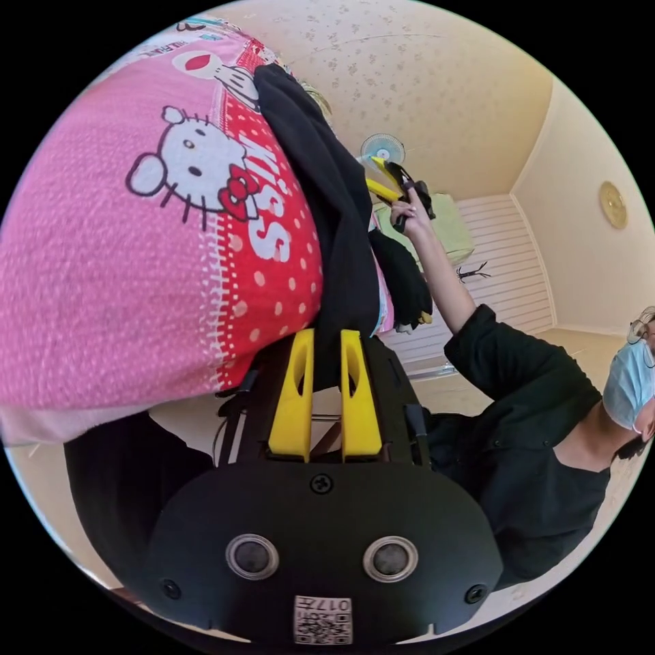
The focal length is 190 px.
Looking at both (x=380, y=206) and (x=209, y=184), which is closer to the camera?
(x=209, y=184)

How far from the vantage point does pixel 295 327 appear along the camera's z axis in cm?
14.9

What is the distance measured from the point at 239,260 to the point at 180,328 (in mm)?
46

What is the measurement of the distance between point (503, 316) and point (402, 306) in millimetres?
2485

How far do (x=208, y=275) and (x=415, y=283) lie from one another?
84.3 centimetres

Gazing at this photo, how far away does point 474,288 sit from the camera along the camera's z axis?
2206 millimetres

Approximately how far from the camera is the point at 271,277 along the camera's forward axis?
0.113m

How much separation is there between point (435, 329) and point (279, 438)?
9.815ft

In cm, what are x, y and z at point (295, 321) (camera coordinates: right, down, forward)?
(-2.8, -1.1, 14.6)

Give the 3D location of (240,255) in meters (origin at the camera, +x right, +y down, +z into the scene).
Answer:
(-0.048, -0.043, 0.090)

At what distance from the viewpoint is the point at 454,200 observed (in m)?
2.103

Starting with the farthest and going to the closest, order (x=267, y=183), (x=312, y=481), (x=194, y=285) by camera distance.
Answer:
(x=267, y=183) → (x=194, y=285) → (x=312, y=481)

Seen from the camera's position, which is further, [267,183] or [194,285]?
[267,183]

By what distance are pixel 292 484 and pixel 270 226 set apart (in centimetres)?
13.6

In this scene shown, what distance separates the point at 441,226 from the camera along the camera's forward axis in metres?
2.049

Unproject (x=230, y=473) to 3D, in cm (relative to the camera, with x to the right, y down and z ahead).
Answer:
(-3.1, 4.2, 4.6)

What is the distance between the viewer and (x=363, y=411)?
0.245ft

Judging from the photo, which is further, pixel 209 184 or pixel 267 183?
pixel 267 183

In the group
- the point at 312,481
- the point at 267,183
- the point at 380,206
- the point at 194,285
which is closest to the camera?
the point at 312,481

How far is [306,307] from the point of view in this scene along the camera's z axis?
157 mm

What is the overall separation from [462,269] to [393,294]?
7.538ft

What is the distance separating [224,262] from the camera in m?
0.081

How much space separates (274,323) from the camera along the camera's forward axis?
0.407 ft
